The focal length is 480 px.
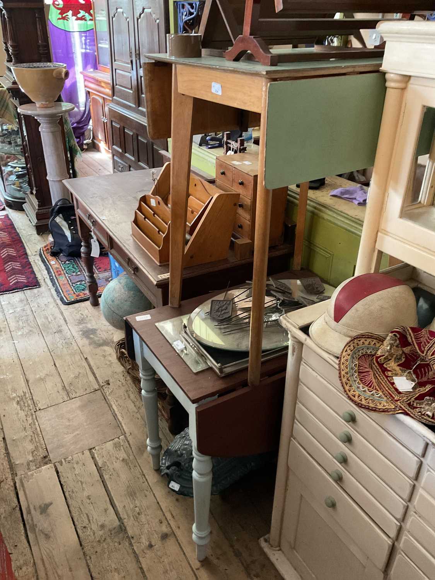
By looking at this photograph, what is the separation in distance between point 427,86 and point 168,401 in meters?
1.69

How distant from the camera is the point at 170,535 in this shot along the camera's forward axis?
189 cm

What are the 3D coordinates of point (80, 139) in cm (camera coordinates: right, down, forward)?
(-209, -230, 726)

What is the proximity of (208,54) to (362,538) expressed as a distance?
55.2 inches

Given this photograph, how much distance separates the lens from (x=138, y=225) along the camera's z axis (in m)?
2.19

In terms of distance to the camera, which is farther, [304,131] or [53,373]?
[53,373]

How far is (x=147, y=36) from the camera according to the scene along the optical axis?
130 inches

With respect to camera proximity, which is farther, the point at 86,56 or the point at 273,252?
the point at 86,56

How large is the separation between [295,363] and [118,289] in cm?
154

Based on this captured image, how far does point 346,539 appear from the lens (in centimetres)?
136

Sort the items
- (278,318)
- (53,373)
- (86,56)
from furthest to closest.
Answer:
(86,56), (53,373), (278,318)

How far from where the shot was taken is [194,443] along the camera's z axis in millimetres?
1511

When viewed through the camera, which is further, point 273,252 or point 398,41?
point 273,252

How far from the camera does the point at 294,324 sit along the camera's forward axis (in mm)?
1337

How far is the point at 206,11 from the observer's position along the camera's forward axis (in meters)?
1.30

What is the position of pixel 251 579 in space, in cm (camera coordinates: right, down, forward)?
(13, 107, 176)

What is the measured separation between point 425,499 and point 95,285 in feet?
8.71

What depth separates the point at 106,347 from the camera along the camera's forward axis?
2.98 metres

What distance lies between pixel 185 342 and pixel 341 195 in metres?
0.93

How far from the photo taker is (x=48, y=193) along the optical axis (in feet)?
15.1

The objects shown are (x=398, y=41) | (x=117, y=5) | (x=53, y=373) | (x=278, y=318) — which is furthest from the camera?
(x=117, y=5)

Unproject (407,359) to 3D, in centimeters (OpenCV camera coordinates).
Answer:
(44, 16, 111)

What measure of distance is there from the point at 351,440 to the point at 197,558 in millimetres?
962
